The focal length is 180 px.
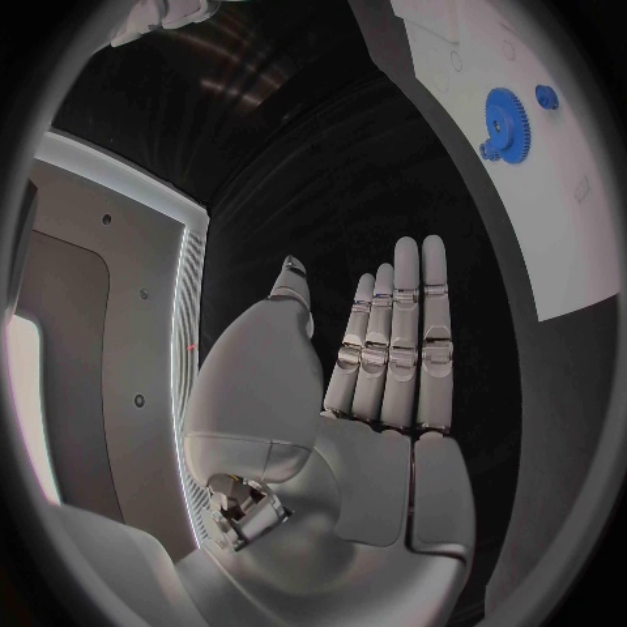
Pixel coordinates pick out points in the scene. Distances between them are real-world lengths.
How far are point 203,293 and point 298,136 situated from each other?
1.182 meters

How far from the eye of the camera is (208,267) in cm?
129.4

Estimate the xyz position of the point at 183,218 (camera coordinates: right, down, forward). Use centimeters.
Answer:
(-123.0, -71.4, 129.5)

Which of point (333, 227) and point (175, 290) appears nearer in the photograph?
point (333, 227)

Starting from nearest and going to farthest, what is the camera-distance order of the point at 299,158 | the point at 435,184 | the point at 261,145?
the point at 435,184 < the point at 299,158 < the point at 261,145

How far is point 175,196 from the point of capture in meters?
1.242

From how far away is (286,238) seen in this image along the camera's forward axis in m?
0.809

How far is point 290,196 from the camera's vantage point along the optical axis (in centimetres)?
83.5

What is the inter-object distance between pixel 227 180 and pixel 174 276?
2.671 ft

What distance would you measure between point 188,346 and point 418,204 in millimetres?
1596

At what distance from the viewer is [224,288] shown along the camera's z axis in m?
1.087

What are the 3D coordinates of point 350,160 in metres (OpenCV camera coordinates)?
(0.156, -0.546, 0.663)

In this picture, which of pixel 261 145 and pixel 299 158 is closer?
pixel 299 158

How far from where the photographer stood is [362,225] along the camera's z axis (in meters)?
0.605

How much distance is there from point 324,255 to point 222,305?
2.508ft

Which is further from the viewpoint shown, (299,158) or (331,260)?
(299,158)

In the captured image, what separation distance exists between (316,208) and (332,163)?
0.203 m

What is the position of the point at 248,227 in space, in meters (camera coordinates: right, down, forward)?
(-0.414, -0.432, 1.012)

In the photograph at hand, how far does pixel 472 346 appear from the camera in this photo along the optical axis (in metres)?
0.373

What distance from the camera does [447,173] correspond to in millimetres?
434

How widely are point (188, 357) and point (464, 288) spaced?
1.647 m

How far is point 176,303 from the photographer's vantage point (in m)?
1.170

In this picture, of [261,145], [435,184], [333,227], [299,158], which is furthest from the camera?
[261,145]
